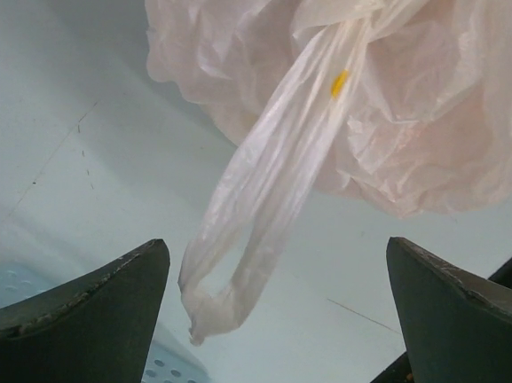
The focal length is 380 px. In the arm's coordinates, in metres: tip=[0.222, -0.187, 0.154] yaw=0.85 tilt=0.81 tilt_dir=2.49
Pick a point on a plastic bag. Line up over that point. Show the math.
Plastic bag: pixel (401, 95)
Where the gripper would land: (276, 246)
Offset right in the picture ~ 0.051 m
Offset up in the picture ~ 0.061 m
Picture right, in the arm's axes = (cos(yaw), sin(yaw)) = (cos(0.85), sin(0.85)) = (0.660, 0.751)
Picture up, in the arm's axes = (-sin(yaw), cos(yaw)) = (-0.751, 0.660)
Move = offset right * picture right + offset up * picture up = 0.051 * (0.660, 0.751) + 0.061 * (-0.751, 0.660) = (-0.012, 0.079) m
New position = tip + move = (0.222, -0.187) + (-0.012, 0.079) = (0.210, -0.108) m
Length of the move = sqrt((-0.012)**2 + 0.079**2) = 0.080 m
Lined up before the move (within 0.02 m)? 0.080 >= 0.02, so no
